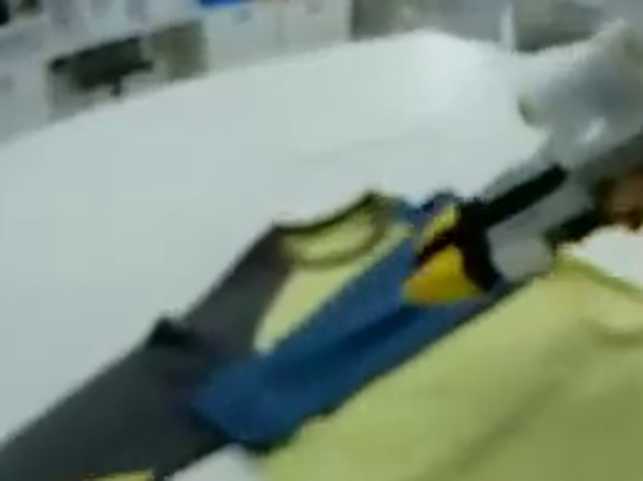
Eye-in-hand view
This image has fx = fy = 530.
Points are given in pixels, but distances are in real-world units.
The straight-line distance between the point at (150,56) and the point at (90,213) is 291.3 centimetres.
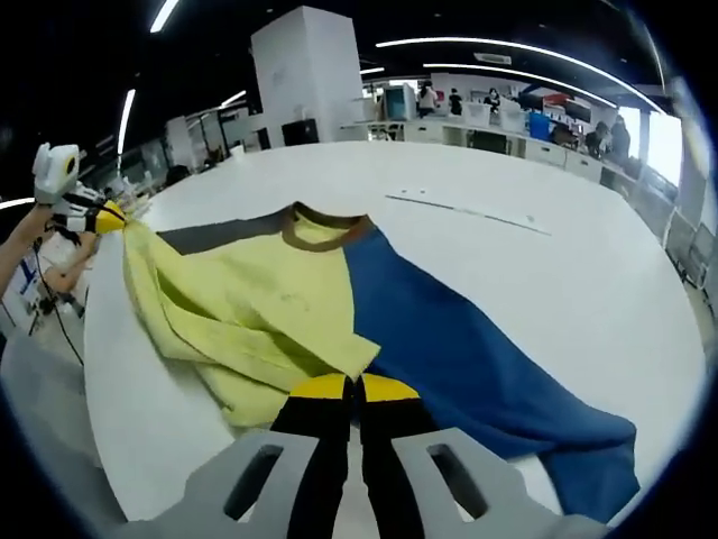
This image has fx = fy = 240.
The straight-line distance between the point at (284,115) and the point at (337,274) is 320.1 centimetres.
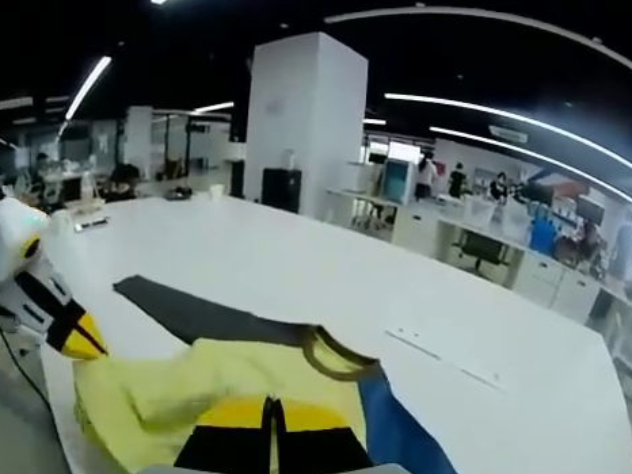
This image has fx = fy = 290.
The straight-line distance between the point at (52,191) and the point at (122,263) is 498.1 centimetres.
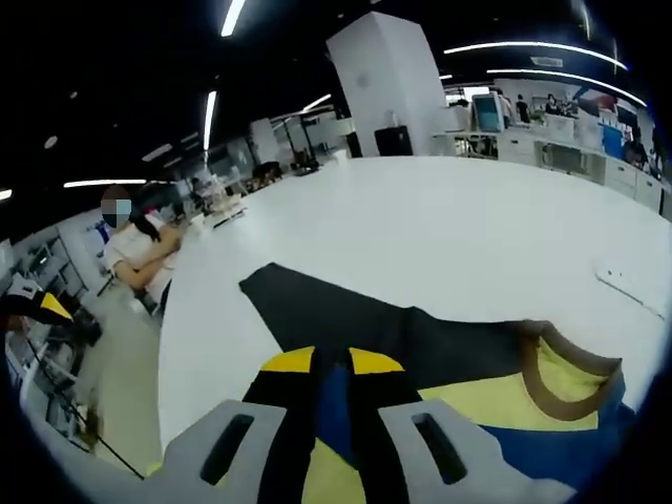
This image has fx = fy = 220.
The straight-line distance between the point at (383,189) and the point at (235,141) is 565.6 centimetres.
